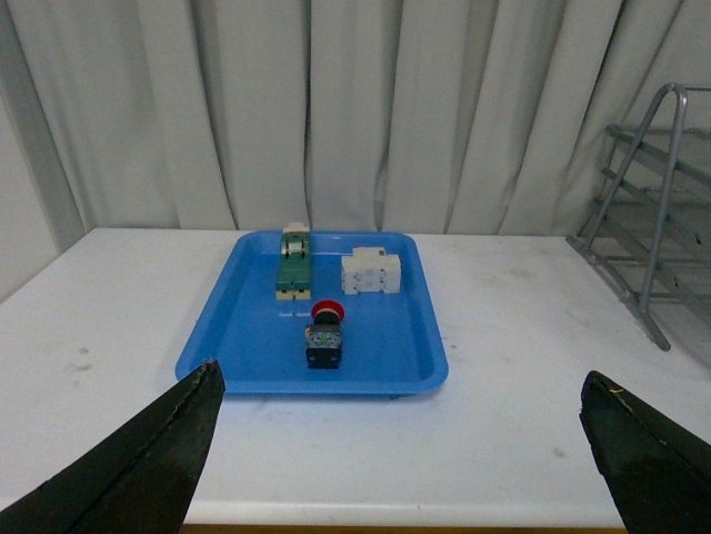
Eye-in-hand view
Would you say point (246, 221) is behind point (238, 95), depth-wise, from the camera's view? Yes.
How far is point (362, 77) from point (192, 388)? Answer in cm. 58.2 cm.
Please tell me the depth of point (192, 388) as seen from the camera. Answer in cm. 8.6 cm.
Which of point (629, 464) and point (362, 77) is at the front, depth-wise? Point (629, 464).
